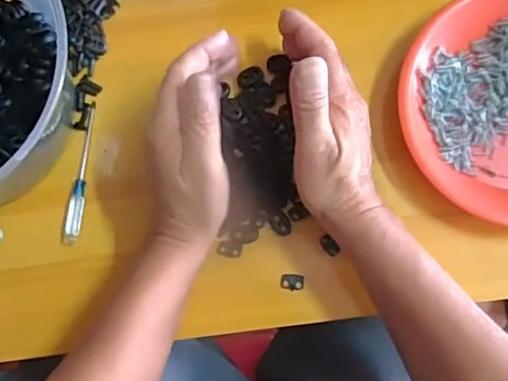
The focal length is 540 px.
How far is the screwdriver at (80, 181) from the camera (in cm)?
45.1
